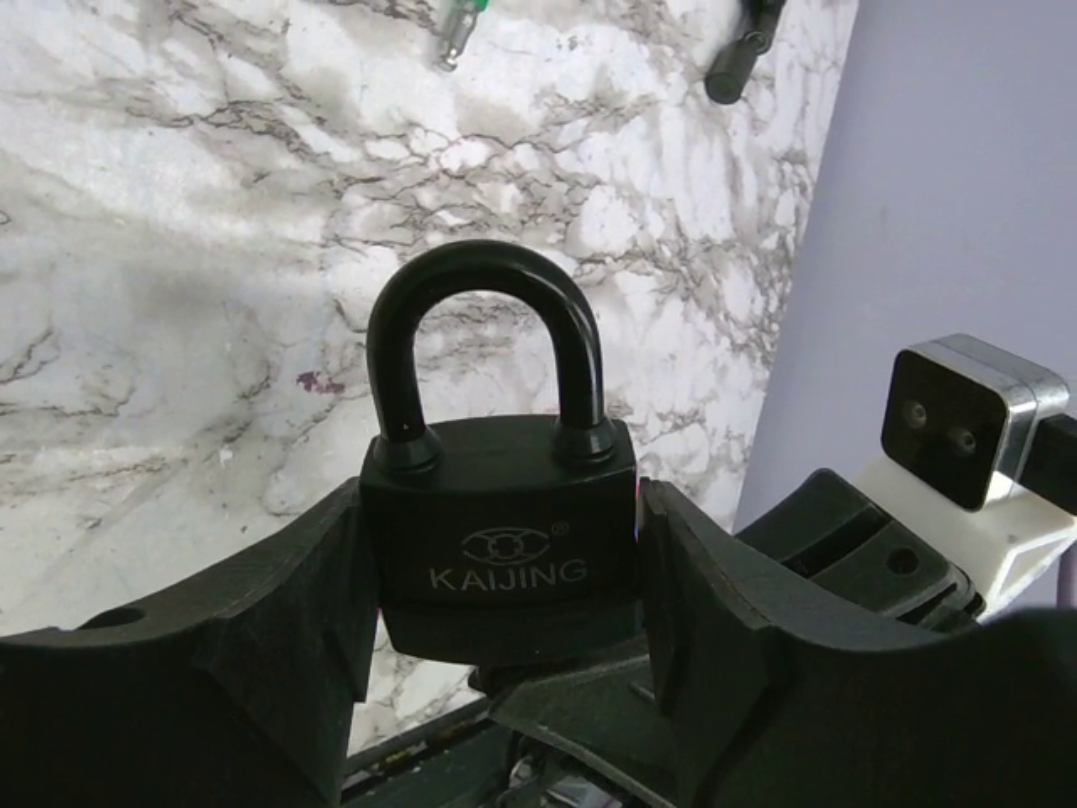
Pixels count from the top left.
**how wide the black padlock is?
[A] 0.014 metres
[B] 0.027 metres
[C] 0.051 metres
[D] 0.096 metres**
[C]

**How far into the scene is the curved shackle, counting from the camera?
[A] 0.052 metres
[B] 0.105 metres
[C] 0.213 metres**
[B]

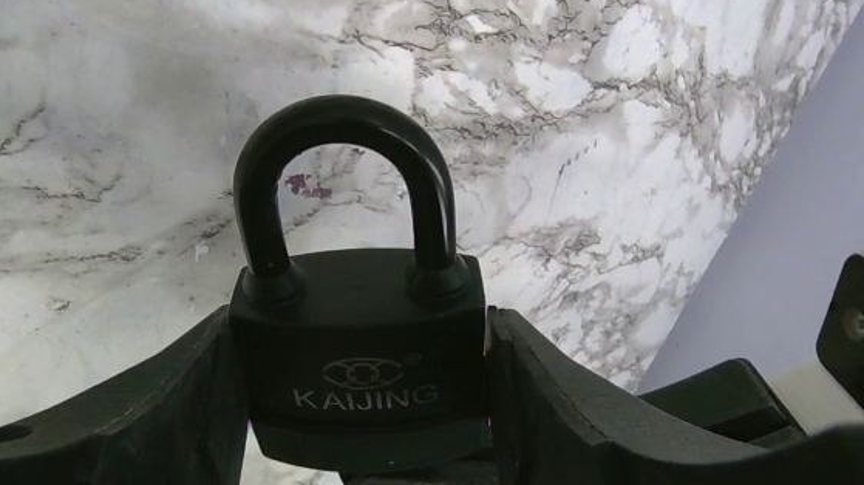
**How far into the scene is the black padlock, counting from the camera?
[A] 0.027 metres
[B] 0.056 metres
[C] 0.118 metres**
[C]

